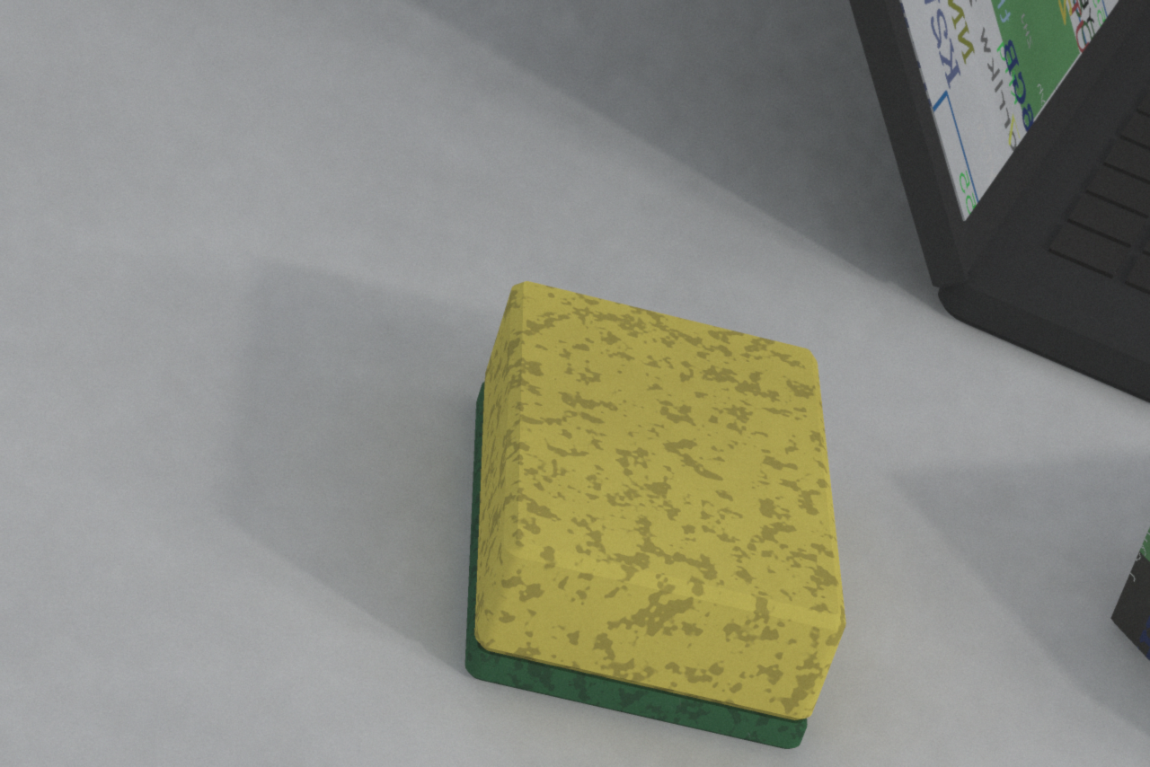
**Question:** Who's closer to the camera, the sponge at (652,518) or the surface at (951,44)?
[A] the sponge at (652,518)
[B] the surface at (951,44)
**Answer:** [A] the sponge at (652,518)

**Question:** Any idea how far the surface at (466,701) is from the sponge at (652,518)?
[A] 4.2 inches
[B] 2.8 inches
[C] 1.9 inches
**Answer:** [C] 1.9 inches

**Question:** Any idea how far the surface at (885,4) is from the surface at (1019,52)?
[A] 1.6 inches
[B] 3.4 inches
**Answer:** [B] 3.4 inches

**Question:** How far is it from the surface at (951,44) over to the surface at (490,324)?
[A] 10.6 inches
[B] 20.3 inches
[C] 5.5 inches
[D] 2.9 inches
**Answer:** [C] 5.5 inches

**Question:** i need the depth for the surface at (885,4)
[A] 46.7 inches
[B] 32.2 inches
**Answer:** [B] 32.2 inches

